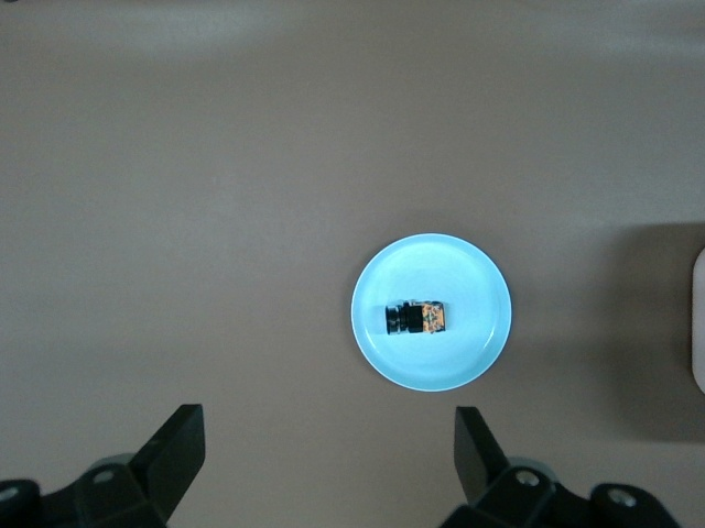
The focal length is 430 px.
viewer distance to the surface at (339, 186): 52 centimeters
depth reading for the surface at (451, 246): 50 centimeters
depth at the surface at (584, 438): 51 centimeters
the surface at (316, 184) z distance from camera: 52 centimeters
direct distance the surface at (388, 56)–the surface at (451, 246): 24 centimeters
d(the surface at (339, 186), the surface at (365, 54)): 16 centimeters
